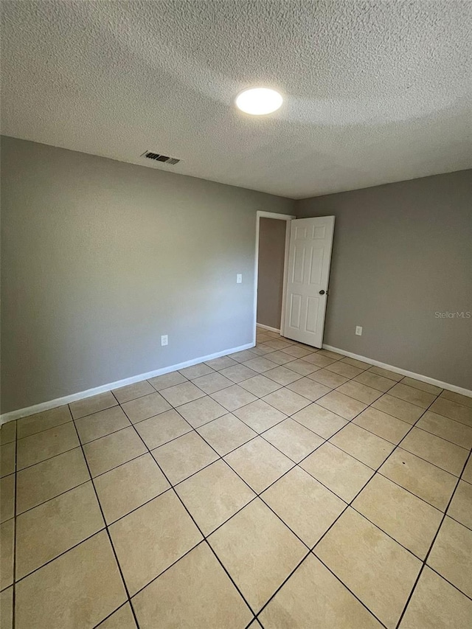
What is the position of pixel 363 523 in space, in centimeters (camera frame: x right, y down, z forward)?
(71, 116, 144)

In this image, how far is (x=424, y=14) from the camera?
0.93 meters

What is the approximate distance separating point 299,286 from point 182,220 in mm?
2153

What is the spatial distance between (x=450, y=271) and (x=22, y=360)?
166 inches

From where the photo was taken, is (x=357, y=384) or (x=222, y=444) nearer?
(x=222, y=444)

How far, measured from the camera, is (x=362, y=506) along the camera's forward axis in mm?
1534

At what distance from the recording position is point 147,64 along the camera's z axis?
1182mm

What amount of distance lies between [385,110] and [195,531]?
260 cm

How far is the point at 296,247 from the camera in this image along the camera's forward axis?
4.14 m

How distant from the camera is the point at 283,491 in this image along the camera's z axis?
162cm

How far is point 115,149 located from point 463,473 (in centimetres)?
360

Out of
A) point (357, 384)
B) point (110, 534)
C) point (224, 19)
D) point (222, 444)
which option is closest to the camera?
point (224, 19)

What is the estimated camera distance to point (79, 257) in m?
2.36

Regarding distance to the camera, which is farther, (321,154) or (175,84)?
(321,154)

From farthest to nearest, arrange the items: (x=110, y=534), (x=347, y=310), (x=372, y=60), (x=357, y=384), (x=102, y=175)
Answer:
(x=347, y=310) → (x=357, y=384) → (x=102, y=175) → (x=110, y=534) → (x=372, y=60)

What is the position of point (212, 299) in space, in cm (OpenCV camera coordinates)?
(-31, -20, 340)

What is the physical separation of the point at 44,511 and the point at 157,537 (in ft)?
2.25

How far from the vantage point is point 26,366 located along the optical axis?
2234 millimetres

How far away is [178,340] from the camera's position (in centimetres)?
319

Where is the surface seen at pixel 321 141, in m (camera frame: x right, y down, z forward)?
(0.64, -1.30, 1.94)

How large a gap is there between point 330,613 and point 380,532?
515mm

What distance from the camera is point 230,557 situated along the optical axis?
126 centimetres

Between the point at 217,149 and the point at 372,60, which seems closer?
the point at 372,60
